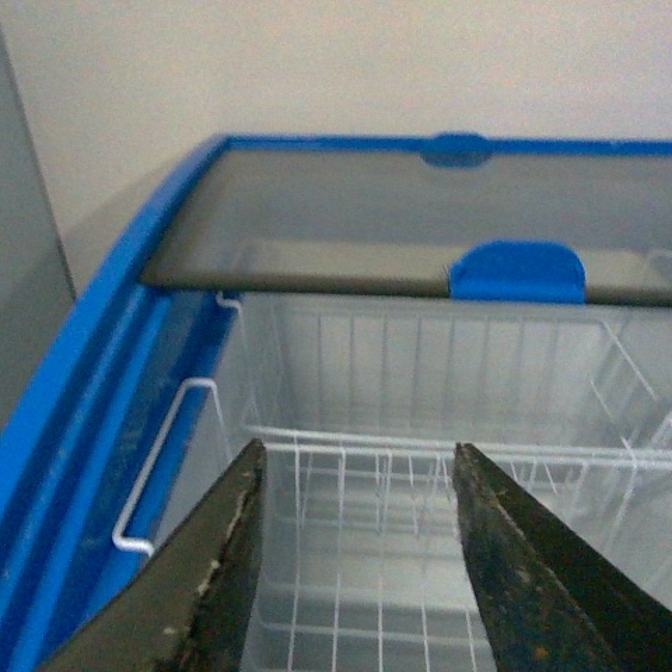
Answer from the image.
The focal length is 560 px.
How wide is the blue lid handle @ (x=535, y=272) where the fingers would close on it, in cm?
3.6 cm
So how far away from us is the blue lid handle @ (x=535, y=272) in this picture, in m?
0.331 m
